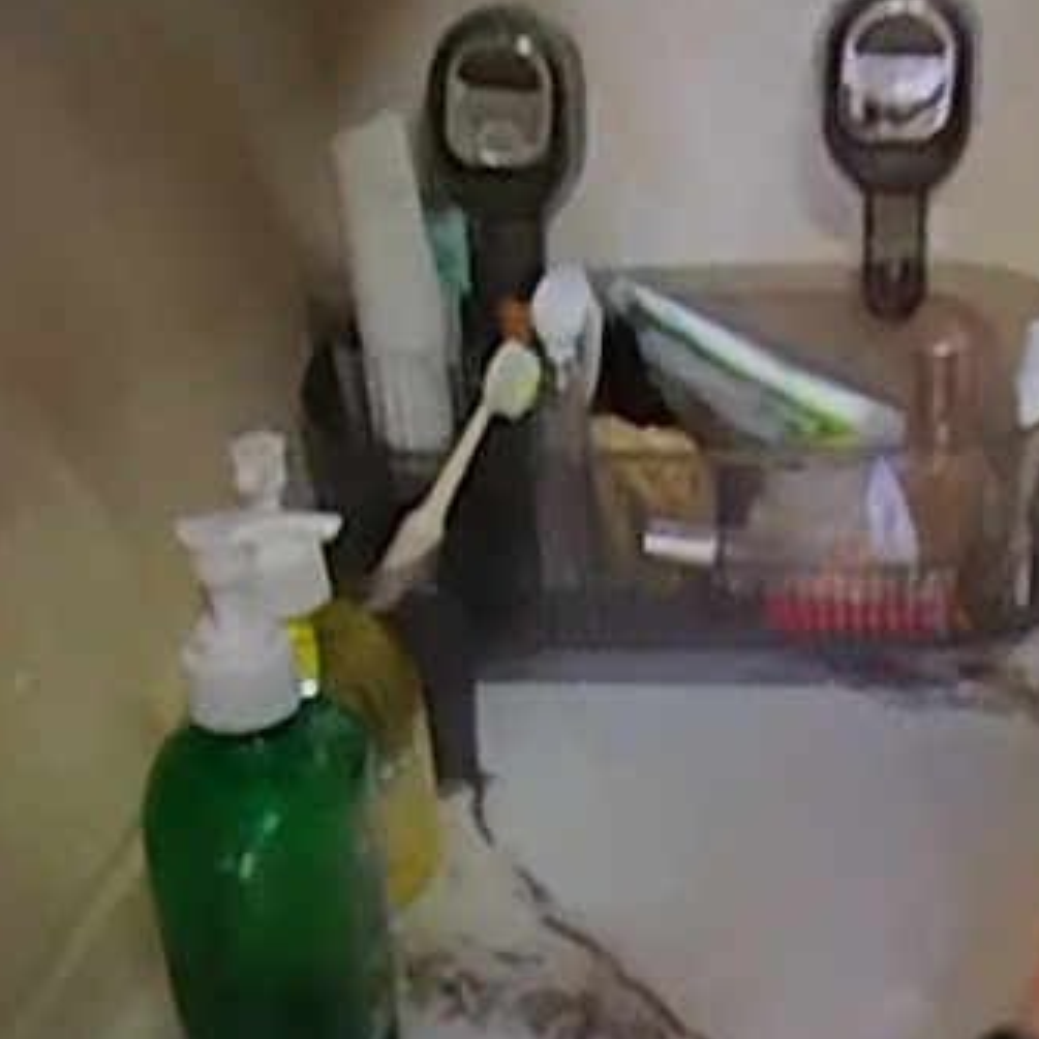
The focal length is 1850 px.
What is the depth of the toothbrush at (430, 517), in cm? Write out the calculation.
Edges: (532, 345), (383, 613)
Actual size across the view ≈ 11.7 cm
Size in pixels = √((532 - 383)² + (613 - 345)²) = 307 px
Distance from the camera = focal length × actual size / size in pixels = 1850 × 11.7 / 307 = 70.5 cm
